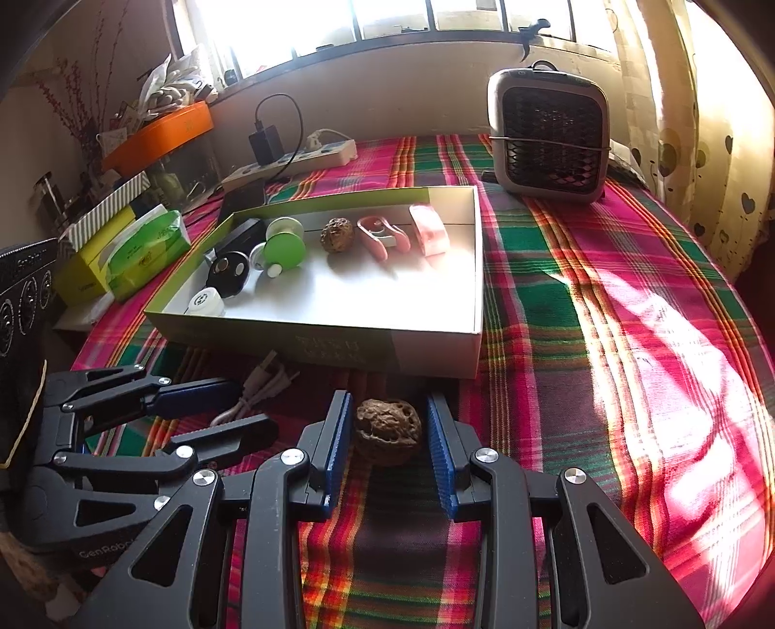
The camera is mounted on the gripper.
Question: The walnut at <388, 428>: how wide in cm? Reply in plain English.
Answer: 2.6 cm, roughly.

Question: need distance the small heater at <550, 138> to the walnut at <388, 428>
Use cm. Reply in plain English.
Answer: Approximately 26.7 cm.

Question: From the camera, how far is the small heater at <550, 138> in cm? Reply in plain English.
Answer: Its depth is about 19.7 cm.

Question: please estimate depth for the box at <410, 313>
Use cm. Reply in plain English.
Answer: Roughly 17.8 cm from the viewpoint.

